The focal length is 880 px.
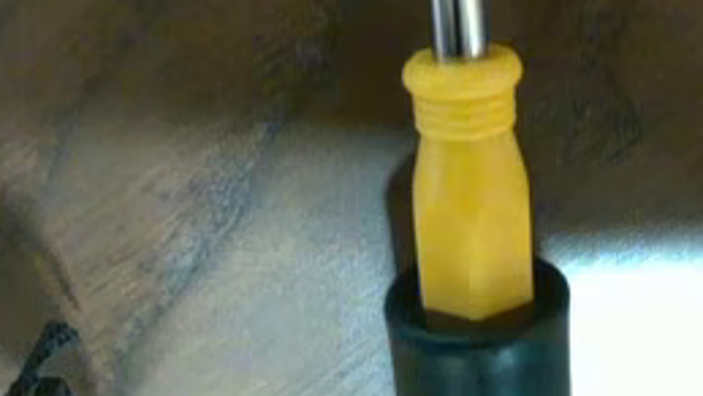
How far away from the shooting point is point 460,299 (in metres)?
0.081

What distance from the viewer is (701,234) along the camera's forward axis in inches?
3.51

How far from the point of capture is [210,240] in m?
0.098

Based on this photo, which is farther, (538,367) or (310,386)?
(310,386)

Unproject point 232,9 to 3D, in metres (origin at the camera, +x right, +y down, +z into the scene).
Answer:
(-0.011, -0.018, 0.086)

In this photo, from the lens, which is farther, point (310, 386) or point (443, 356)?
point (310, 386)

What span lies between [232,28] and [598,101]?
0.119 ft

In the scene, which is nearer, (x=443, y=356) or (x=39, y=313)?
(x=443, y=356)

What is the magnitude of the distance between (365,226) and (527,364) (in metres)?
0.024

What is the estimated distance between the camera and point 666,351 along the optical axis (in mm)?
96

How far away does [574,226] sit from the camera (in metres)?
0.091

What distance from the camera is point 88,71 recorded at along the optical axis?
91mm

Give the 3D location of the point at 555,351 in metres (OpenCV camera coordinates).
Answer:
(0.019, 0.014, 0.082)

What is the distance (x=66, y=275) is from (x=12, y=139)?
16 mm

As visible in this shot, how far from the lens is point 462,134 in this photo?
7.5 centimetres

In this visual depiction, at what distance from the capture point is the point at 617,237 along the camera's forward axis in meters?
0.091

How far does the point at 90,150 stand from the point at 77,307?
1.9 centimetres

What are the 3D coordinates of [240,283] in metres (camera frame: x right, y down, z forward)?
(-0.011, 0.009, 0.100)

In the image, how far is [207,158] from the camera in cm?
9.4

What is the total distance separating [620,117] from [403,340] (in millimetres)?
30

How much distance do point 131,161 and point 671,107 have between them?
2.17 inches
